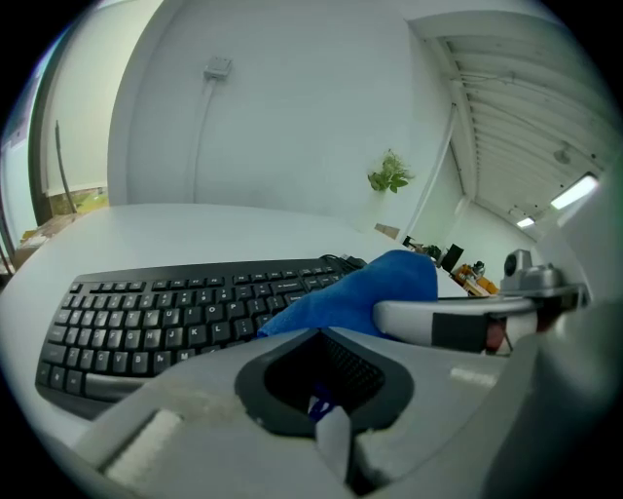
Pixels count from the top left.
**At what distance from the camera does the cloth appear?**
11.2 cm

